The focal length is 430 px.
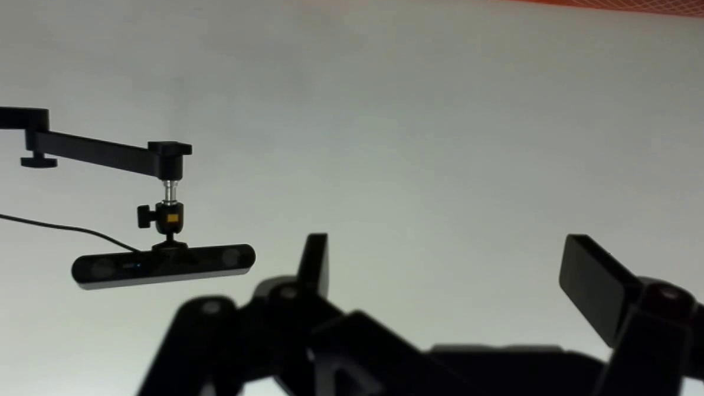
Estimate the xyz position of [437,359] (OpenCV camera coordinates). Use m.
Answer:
(0.019, 0.036, 0.095)

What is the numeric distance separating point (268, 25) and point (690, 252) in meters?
1.177

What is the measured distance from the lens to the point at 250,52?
94.9 cm

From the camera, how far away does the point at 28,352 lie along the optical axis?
3.594 feet

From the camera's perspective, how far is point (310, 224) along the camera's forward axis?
41.29 inches

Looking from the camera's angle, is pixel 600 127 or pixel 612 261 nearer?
pixel 612 261

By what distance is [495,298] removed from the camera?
1100 mm

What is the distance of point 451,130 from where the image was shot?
3.300 ft

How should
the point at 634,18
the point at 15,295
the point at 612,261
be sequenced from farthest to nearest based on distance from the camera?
the point at 15,295
the point at 634,18
the point at 612,261

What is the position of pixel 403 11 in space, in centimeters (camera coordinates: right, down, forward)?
(11.1, -40.4, 93.9)

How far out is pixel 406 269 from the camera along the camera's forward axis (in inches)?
42.54

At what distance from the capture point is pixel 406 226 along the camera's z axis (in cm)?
105.6

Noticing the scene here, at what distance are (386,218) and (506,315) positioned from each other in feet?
1.348

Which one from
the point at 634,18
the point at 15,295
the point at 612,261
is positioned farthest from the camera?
the point at 15,295

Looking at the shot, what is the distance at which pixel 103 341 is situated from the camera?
43.34 inches

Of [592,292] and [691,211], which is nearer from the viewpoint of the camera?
[592,292]

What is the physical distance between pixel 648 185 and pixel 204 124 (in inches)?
42.33

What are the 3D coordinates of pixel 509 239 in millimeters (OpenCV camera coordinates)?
(393, 105, 1070)

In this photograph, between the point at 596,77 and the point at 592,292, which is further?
the point at 596,77

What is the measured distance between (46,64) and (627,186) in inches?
53.48

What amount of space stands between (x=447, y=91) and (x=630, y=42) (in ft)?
1.420

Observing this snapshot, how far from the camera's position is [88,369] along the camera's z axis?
1.117m

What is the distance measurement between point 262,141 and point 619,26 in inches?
33.42
